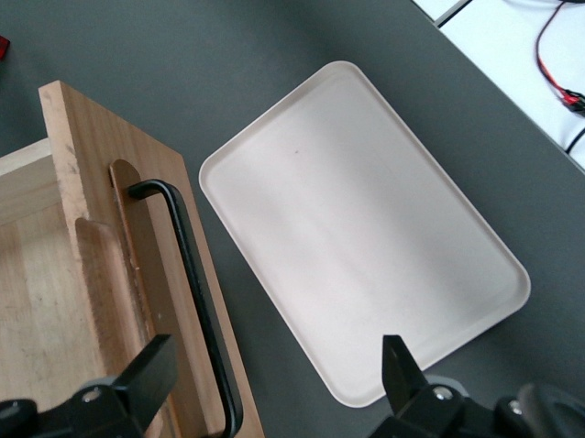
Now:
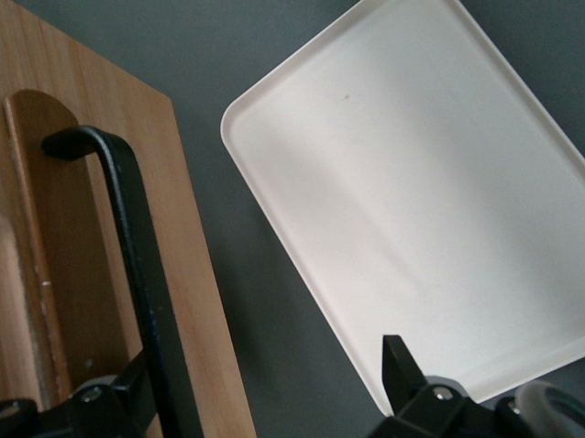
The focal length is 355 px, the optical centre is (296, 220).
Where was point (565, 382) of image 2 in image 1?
[466, 359]
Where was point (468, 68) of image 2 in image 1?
[382, 131]
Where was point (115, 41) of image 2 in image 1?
[109, 109]
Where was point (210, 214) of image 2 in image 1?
hidden
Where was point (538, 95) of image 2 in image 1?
[432, 150]
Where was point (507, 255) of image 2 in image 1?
[419, 266]
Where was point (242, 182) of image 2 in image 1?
[217, 220]
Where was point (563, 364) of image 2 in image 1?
[464, 345]
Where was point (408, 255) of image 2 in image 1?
[348, 271]
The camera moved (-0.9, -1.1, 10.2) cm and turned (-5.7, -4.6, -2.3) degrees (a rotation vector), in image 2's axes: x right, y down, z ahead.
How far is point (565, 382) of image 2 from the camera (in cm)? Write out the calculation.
Same point in image 1: (466, 359)
Lens distortion: small
Without the rotation = (466, 359) rotated by (5.7, 4.6, 2.3) degrees = (491, 332)
Disparity in x = 491 - 565 = -74 px
Pixels from centre = 491 - 296 = 195 px
Depth = (focal length * move right - pixels from centre * move ahead) / disparity = (355 * (-0.9) - 195 * 10.2) / (-74) = (-319.5 - 1989) / (-74) = -2308.5 / (-74) = 31.2 cm
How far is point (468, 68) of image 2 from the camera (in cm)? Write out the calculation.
Same point in image 1: (382, 131)
Lens distortion: small
Without the rotation = (382, 131) rotated by (5.7, 4.6, 2.3) degrees = (421, 94)
Disparity in x = 421 - 468 = -47 px
Pixels from centre = 421 - 296 = 125 px
Depth = (focal length * move right - pixels from centre * move ahead) / disparity = (355 * (-0.9) - 125 * 10.2) / (-47) = (-319.5 - 1275) / (-47) = -1594.5 / (-47) = 33.9 cm
